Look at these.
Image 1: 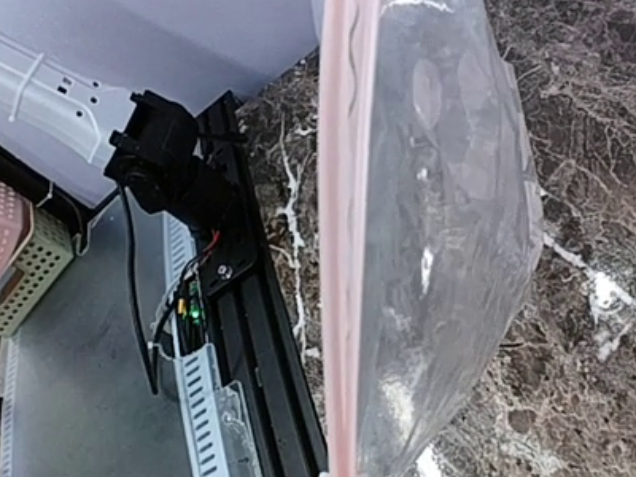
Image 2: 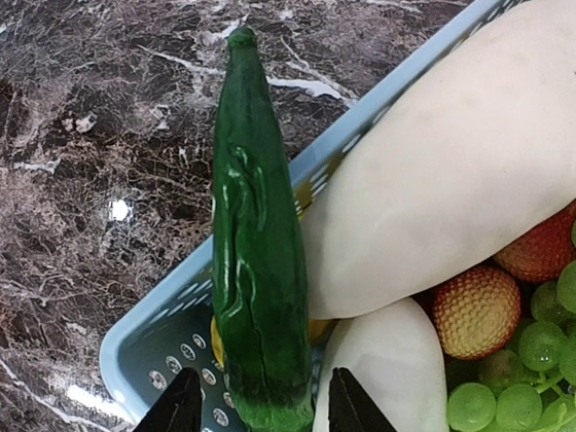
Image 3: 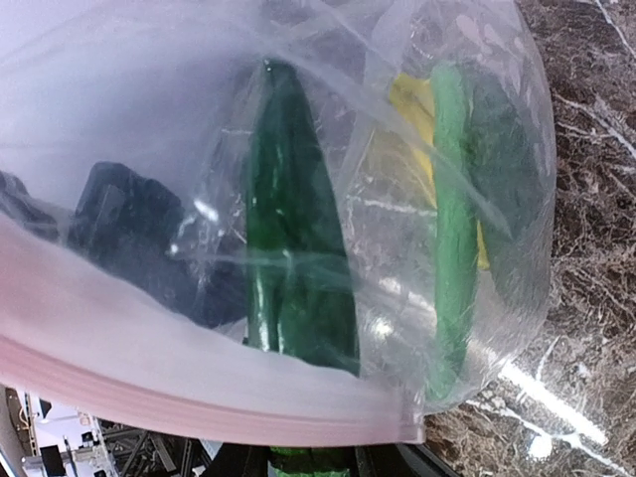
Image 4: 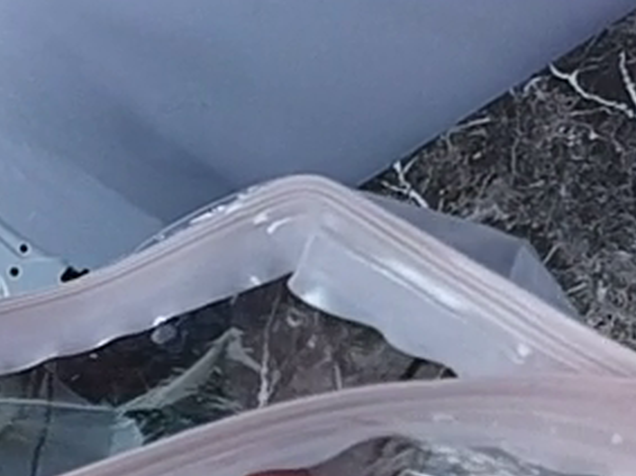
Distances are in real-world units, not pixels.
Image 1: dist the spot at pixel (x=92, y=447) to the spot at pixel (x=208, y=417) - 174 mm
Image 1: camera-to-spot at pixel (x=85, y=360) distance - 591 mm
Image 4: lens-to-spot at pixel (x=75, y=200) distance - 732 mm
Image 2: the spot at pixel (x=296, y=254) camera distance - 89 mm
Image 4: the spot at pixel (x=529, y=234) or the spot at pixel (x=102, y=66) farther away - The spot at pixel (x=102, y=66)
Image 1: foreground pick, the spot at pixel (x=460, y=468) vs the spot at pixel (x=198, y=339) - The spot at pixel (x=460, y=468)
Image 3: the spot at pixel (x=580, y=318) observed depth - 210 mm
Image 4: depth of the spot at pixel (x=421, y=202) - 616 mm
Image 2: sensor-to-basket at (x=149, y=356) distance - 117 mm
